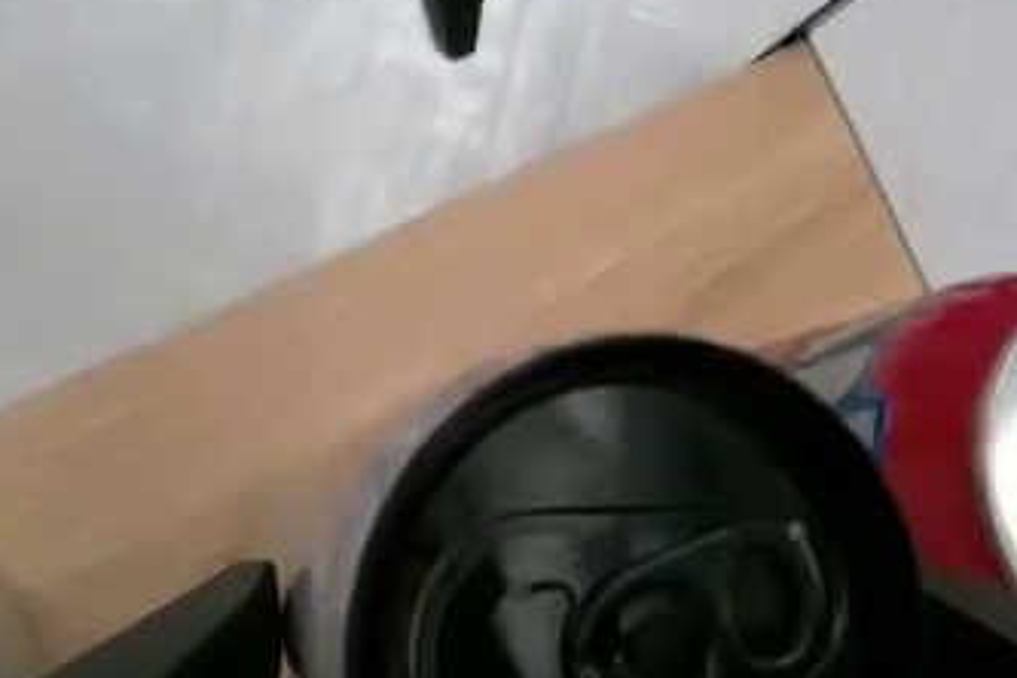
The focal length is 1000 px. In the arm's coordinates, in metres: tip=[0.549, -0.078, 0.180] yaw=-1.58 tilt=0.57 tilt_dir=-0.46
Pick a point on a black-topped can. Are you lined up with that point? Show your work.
Black-topped can: at (621, 639)
Going straight down, the gripper lands at: (577, 624)
Offset right in the picture ~ -0.004 m
Offset up in the picture ~ -0.001 m
Picture right, in the arm's axes = (cos(yaw), sin(yaw)) = (cos(-1.58), sin(-1.58)) = (-0.009, -1.000)
Picture up, in the arm's axes = (-sin(yaw), cos(yaw)) = (1.000, -0.009)
Move = offset right * picture right + offset up * picture up = -0.004 * (-0.009, -1.000) + (-0.001) * (1.000, -0.009) = (-0.001, 0.004) m
New position = tip + move = (0.549, -0.078) + (-0.001, 0.004) = (0.548, -0.074) m
Distance to move = sqrt((-0.001)**2 + 0.004**2) = 0.004 m
Lined up (within 0.02 m)? 0.004 < 0.02, so yes
